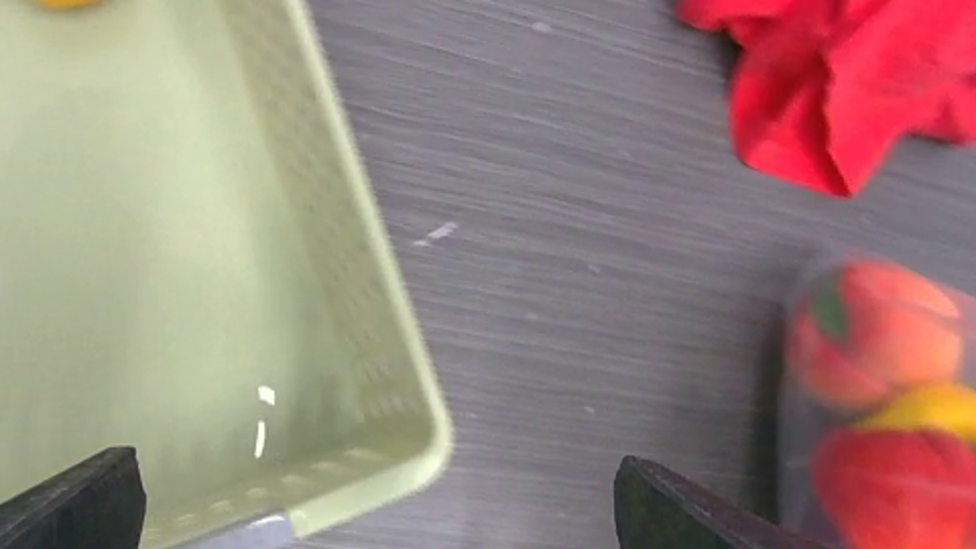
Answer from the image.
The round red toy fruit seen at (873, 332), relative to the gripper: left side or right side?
Right
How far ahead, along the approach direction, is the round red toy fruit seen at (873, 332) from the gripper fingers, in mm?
159 millimeters
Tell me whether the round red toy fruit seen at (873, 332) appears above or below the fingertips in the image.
Above
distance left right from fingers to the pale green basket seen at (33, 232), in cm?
Left: 14.5 centimeters
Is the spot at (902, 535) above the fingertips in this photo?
No
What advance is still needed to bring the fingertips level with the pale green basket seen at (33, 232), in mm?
171 millimeters
